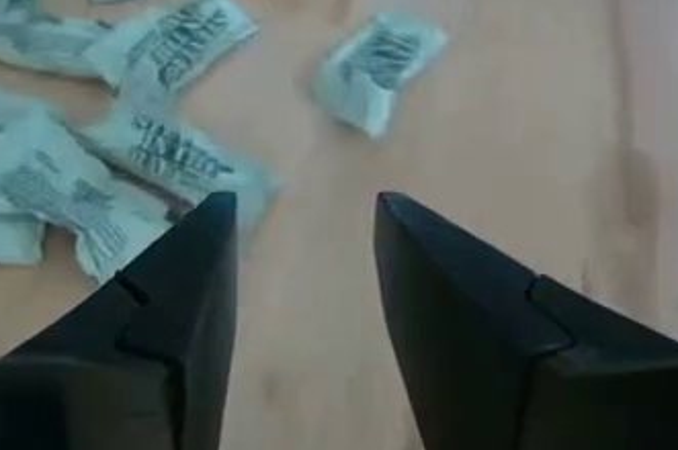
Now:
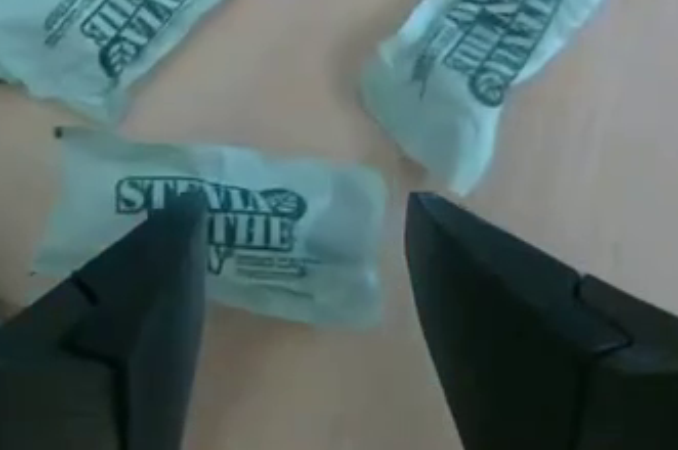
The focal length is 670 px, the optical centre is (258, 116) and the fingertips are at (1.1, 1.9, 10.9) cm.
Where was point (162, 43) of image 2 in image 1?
[195, 70]
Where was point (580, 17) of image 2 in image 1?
[432, 53]
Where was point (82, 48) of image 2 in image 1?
[149, 67]
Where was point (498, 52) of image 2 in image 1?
[389, 66]
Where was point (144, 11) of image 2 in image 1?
[185, 50]
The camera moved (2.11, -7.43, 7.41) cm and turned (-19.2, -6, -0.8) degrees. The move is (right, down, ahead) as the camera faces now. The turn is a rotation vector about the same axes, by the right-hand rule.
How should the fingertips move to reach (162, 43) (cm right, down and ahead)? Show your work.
Same point in image 1: (195, 70)
Lens distortion: small
With the camera's turn undone = (195, 70) rotated by (19.2, 6, 0.8) degrees = (266, -170)
Parallax in y = -170 - 43 = -213 px
Pixels from centre = -170 - 116 = -286 px
Depth = (focal length × move down - pixels from centre × move ahead) / parallax = (670 × (-7.43) - (-286) × 7.41) / (-213) = (-4978.1 - (-2119.26)) / (-213) = -2858.84 / (-213) = 13.4 cm
Right of the camera = (x - centre x) × depth / focal length = (162 - 258) × 13.4 / 670 = -1.9 cm
Down from the camera = (y - centre y) × depth / focal length = (43 - 116) × 13.4 / 670 = -1.5 cm
From the fingertips = (right, down, depth) - fingertips = (-1.9, -1.5, 13.4) - (1.1, 1.9, 10.9) = (-3.0, -3.4, 2.5) cm
If I closed now, would that point be between the fingertips? no
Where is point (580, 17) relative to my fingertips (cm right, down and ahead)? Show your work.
Same point in image 1: (432, 53)
Lens distortion: small
With the camera's turn undone = (432, 53) rotated by (19.2, 6, 0.8) degrees = (534, -194)
Parallax in y = -194 - 17 = -211 px
Pixels from centre = -194 - 116 = -310 px
Depth = (focal length × move down - pixels from centre × move ahead) / parallax = (670 × (-7.43) - (-310) × 7.41) / (-211) = (-4978.1 - (-2297.1)) / (-211) = -2681 / (-211) = 12.7 cm
Right of the camera = (x - centre x) × depth / focal length = (580 - 258) × 12.7 / 670 = 6.1 cm
Down from the camera = (y - centre y) × depth / focal length = (17 - 116) × 12.7 / 670 = -1.9 cm
From the fingertips = (right, down, depth) - fingertips = (6.1, -1.9, 12.7) - (1.1, 1.9, 10.9) = (5.0, -3.8, 1.8) cm
If I closed now, would that point be between the fingertips? no
